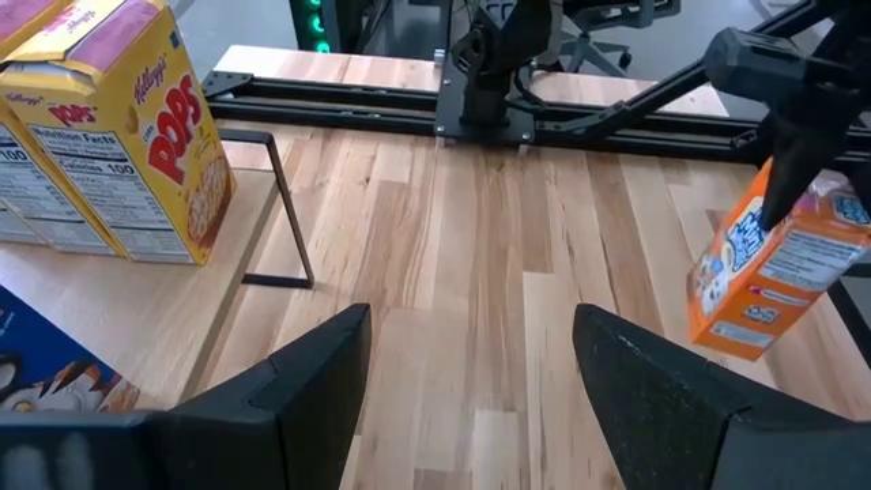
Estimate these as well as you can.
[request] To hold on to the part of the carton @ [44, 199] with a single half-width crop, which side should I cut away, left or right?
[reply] right
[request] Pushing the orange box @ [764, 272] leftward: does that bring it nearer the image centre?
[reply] yes
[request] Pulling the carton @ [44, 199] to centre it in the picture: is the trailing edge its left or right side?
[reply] left
